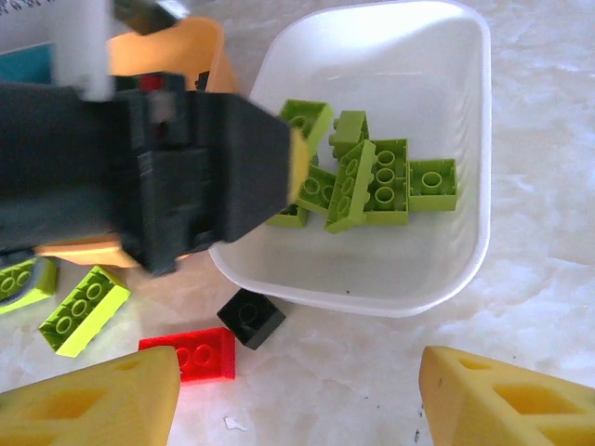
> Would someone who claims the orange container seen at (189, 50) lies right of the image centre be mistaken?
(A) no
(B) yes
B
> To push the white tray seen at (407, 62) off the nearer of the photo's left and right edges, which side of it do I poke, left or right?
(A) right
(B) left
B
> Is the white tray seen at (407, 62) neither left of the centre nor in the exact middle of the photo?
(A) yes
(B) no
A
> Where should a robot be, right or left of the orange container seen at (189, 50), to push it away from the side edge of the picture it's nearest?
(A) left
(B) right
A
